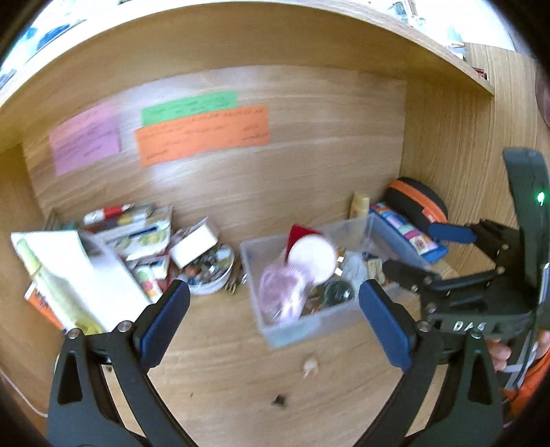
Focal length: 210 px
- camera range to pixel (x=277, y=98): 11.2 inches
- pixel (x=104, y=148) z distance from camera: 9.1 inches
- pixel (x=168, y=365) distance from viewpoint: 8.6 inches
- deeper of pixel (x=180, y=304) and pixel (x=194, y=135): pixel (x=194, y=135)
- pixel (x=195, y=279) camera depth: 11.5 inches
